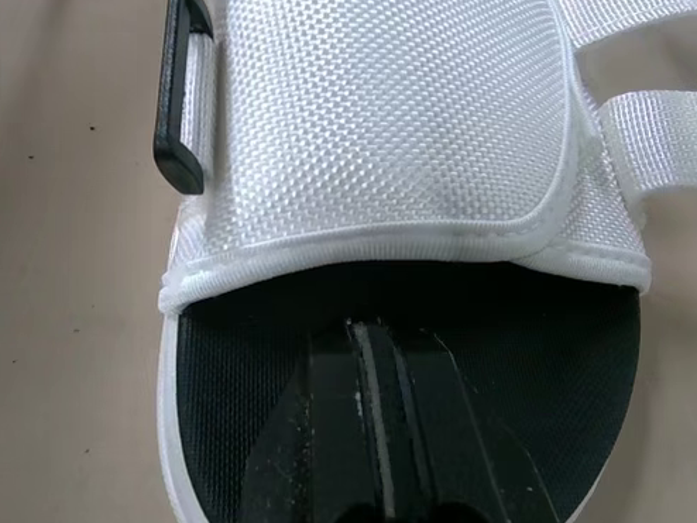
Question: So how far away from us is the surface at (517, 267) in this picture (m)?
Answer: 0.112 m

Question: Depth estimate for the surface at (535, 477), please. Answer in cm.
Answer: 6.0 cm

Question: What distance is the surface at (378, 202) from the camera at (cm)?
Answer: 8.6 cm

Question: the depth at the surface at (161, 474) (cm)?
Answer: 9.7 cm

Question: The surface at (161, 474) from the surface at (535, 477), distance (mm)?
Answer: 67 mm

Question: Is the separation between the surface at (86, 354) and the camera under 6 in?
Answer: yes

